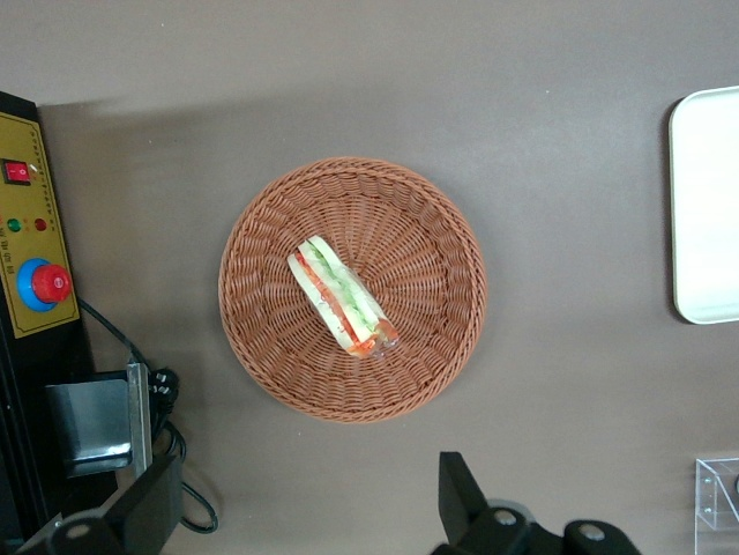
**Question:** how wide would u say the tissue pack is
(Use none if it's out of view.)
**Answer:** none

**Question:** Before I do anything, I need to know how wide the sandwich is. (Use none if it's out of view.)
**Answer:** 2.1 inches

